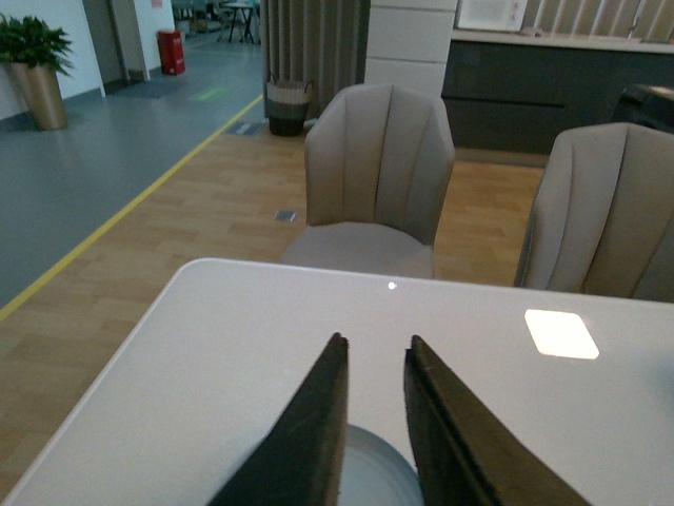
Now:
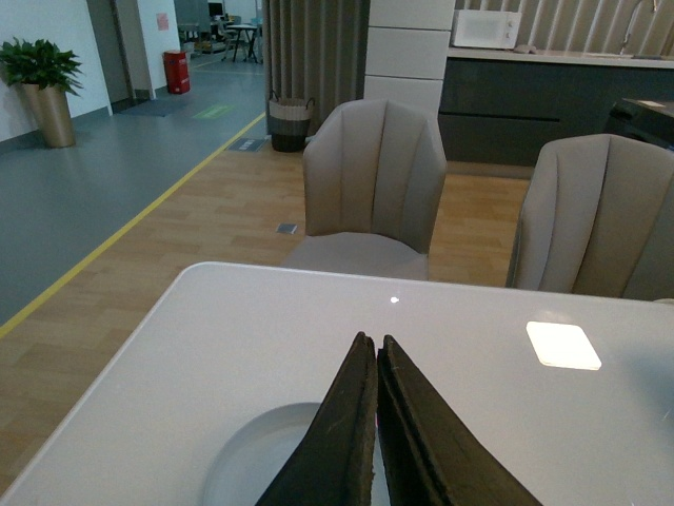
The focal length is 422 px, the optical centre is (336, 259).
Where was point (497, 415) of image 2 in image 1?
[519, 429]
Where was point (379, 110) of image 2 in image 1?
[385, 95]
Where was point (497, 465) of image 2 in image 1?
on the gripper
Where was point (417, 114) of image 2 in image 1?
[424, 100]
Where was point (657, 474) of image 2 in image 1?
out of view
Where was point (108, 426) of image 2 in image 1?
[102, 442]
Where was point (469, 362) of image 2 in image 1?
[486, 368]
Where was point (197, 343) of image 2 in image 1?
[196, 347]
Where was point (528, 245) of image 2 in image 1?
[539, 238]
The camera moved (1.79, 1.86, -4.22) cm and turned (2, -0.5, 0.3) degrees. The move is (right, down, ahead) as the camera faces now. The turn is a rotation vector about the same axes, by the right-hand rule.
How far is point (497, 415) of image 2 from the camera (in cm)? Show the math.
Same point in image 1: (519, 429)
Lens distortion: small
With the camera's turn undone = (519, 429) rotated by (-2, 0.5, -0.3) degrees = (527, 446)
Shift in y = 446 - 415 = 31 px
Pixels from centre = 446 - 259 = 187 px
Depth = (focal length * move down - pixels from centre * move ahead) / shift = (422 * 1.86 - 187 * (-4.22)) / 31 = (784.92 - (-789.14)) / 31 = 1574.06 / 31 = 50.8 cm
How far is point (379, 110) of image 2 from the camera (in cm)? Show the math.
Same point in image 1: (385, 95)
Lens distortion: small
With the camera's turn undone = (385, 95) rotated by (-2, 0.5, -0.3) degrees = (387, 111)
Shift in x = 387 - 379 = 8 px, too small to triangulate
Depth ~ 118.3 cm
